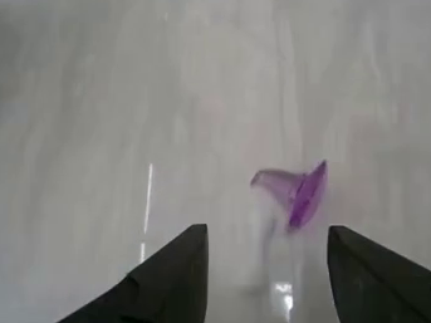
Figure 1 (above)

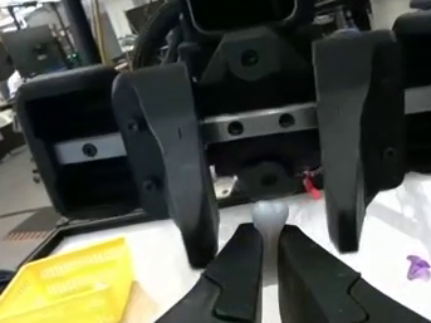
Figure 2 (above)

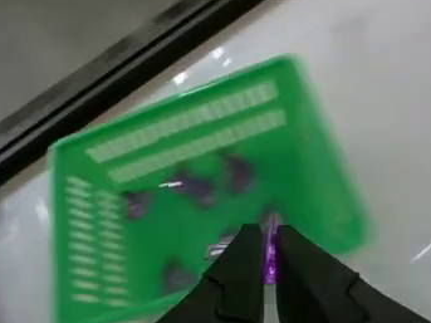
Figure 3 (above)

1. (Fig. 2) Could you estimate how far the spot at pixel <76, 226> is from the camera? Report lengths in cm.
72.9 cm.
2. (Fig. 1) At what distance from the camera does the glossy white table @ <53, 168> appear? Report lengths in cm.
14.2 cm.
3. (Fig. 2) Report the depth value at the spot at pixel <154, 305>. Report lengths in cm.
47.0 cm.
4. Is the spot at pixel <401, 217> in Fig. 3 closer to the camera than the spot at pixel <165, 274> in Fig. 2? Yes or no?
Yes.
